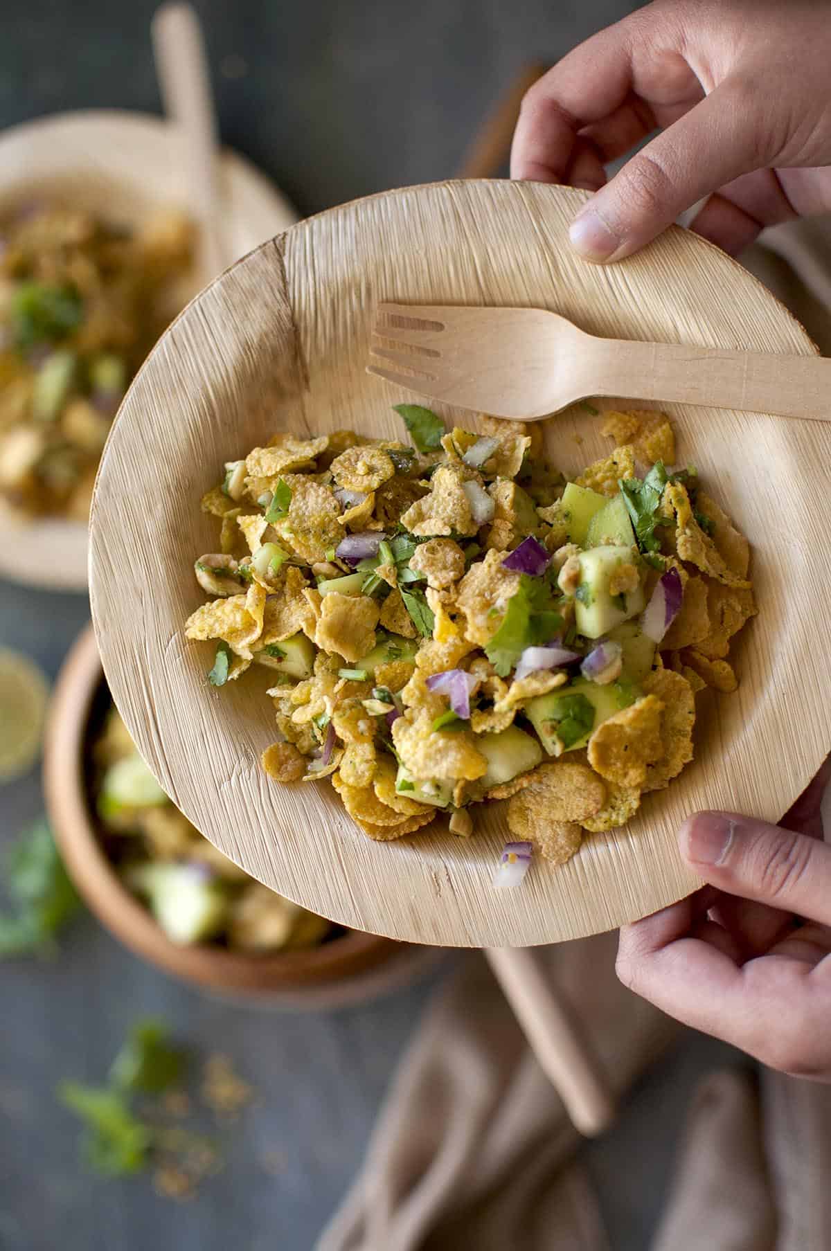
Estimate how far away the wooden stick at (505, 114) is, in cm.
61.3
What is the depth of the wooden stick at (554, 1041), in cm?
59.6
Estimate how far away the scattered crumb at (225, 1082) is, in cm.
67.3
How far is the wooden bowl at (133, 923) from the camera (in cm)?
61.5
